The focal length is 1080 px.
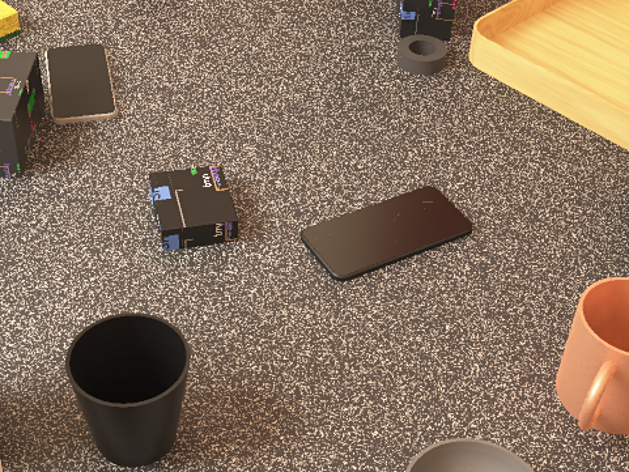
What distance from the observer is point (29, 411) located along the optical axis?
0.854 metres

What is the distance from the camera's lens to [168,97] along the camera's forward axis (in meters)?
1.183

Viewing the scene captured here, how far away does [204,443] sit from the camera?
84.0cm

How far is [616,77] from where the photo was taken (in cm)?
124.6

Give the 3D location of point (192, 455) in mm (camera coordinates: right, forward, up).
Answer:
(-94, 831, -170)

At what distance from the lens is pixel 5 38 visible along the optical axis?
125.0 centimetres

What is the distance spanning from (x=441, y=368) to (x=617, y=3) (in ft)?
2.211

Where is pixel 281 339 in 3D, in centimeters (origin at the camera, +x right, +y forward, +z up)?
(-2.8, 92.5, -8.9)

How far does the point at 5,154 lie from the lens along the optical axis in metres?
1.047

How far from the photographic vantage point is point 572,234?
1045 mm

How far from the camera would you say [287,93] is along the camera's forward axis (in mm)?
1199

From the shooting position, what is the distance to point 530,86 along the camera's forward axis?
1.207 m

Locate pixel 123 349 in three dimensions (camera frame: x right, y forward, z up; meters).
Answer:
(-0.148, 0.831, -0.088)
